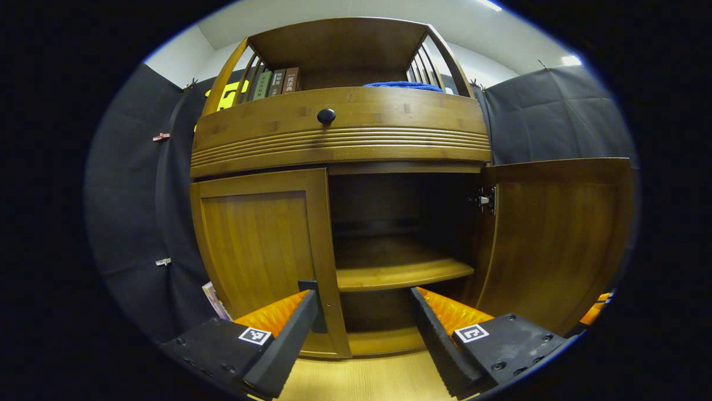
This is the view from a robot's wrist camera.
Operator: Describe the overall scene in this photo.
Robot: A wide fisheye view shows a brown wooden cabinet with an open shelf on top, a drawer below it and two doors, the right one standing open. Two dark gripper fingers with orange parts reach in from the bottom, and dark cloth or panels surround the area.
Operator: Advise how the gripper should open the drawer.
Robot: Grip the round black knob and pull it straight out gently.
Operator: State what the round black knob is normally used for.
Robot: Pulling the drawer open
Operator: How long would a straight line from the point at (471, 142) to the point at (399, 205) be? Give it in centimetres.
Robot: 41.8
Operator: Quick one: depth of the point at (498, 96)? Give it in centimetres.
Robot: 77.9
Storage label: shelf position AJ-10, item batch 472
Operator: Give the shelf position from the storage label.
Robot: The shelf position is AJ-10.
